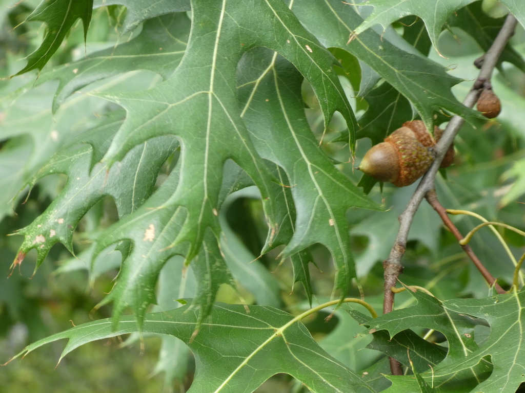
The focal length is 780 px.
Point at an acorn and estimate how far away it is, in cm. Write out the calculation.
Position in the image: (403, 154)
Endpoints: (363, 171), (442, 131)
Size in pixels = sqrt((442 - 363)^2 + (171 - 131)^2) = 89 px
Actual size ≈ 2.6 cm
Distance from the camera = focal length * actual size / size in pixels = 780 * 2.6 / 89 = 22.8 cm
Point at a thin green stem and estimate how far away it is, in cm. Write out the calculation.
Position in the image: (327, 305)
Endpoints: (279, 328), (368, 304)
Size in pixels = sqrt((368 - 279)^2 + (328 - 304)^2) = 92 px
Actual size ≈ 2.6 cm
Distance from the camera = focal length * actual size / size in pixels = 780 * 2.6 / 92 = 22.0 cm
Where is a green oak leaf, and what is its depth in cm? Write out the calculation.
Position in the image: (300, 159)
Endpoints: (254, 50), (348, 287)
Size in pixels = sqrt((348 - 254)^2 + (287 - 50)^2) = 255 px
Actual size ≈ 6.7 cm
Distance from the camera = focal length * actual size / size in pixels = 780 * 6.7 / 255 = 20.5 cm
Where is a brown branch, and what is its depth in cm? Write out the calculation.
Position in the image: (436, 166)
Endpoints: (391, 370), (509, 14)
Size in pixels = sqrt((509 - 391)^2 + (370 - 14)^2) = 375 px
Actual size ≈ 11.2 cm
Distance from the camera = focal length * actual size / size in pixels = 780 * 11.2 / 375 = 23.3 cm
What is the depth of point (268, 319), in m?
0.21
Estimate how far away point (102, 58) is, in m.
0.24
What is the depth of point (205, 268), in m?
0.19
